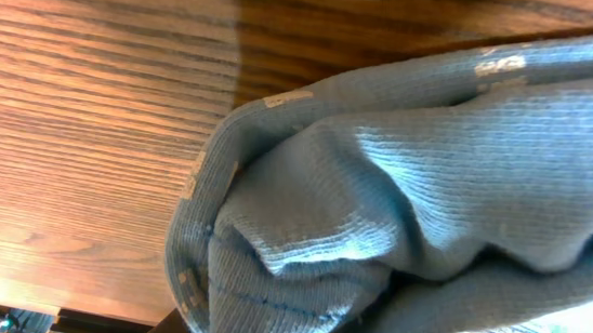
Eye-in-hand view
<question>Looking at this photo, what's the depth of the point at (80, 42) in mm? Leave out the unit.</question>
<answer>70</answer>
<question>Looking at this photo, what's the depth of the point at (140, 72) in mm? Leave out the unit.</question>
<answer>74</answer>
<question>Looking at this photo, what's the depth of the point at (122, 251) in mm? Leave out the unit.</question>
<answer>172</answer>
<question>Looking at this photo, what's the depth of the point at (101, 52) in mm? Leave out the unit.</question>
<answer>71</answer>
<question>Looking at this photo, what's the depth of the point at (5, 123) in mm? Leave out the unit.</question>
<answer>99</answer>
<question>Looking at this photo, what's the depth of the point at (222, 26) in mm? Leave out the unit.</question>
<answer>61</answer>
